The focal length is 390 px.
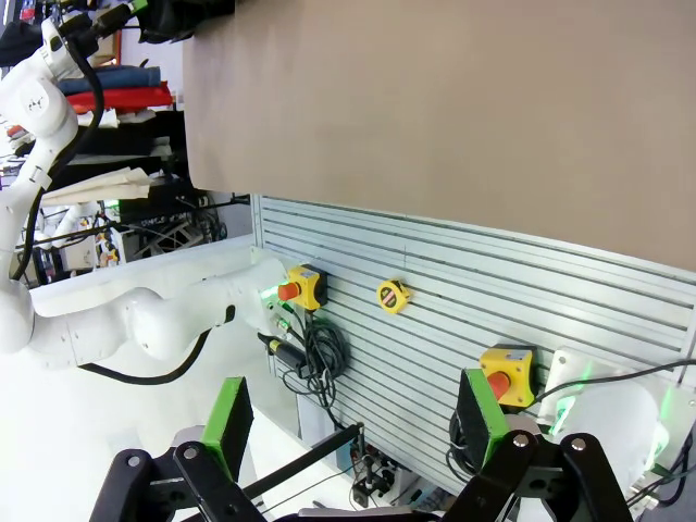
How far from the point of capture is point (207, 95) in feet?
2.634

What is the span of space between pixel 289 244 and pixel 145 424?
5.013ft

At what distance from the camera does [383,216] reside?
0.706 m

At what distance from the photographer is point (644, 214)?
0.281 m

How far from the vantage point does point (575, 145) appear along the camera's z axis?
0.314 m

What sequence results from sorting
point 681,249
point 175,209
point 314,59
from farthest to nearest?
point 175,209
point 314,59
point 681,249

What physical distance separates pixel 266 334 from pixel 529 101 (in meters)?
0.854

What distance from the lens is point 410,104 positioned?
44.1 centimetres

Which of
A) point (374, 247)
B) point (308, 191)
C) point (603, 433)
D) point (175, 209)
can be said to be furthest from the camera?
point (175, 209)

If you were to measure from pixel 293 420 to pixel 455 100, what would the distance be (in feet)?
8.217

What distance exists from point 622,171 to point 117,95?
1.804 metres

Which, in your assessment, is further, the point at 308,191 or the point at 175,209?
the point at 175,209

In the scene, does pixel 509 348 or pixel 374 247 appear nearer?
pixel 509 348

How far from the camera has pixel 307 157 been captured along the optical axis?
23.72 inches

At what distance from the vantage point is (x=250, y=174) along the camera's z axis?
2.433 feet

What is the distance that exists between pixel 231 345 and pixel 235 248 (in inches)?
21.31

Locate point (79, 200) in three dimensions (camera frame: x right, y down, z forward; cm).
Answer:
(-120.6, -29.9, 147.6)

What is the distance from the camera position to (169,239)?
3.347 metres

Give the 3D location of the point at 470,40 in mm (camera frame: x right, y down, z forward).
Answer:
(130, -241, 359)

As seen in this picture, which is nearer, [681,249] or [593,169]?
[681,249]

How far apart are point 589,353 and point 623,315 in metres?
0.077

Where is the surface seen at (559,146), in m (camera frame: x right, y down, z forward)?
(0.202, -0.115, 0.328)

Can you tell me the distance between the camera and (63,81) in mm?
1224
